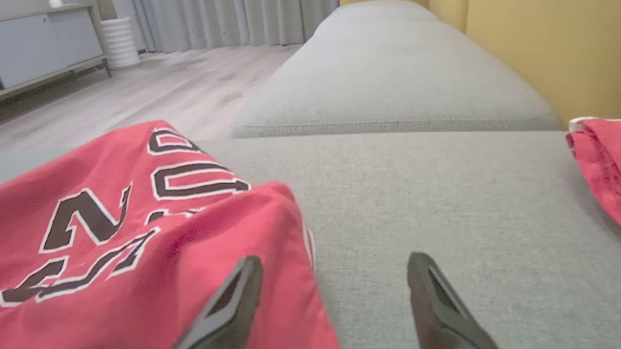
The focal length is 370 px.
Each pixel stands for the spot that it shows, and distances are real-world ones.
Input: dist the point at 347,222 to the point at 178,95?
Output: Roughly 2.209 metres in a straight line.
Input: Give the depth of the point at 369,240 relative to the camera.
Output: I'd say 0.234 metres.
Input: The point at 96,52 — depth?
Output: 2.821 metres, roughly.
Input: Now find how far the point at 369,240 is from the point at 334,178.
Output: Roughly 0.089 metres in a straight line.
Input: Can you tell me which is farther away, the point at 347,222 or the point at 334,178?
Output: The point at 334,178 is deeper.
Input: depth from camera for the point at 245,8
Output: About 3.620 metres from the camera.
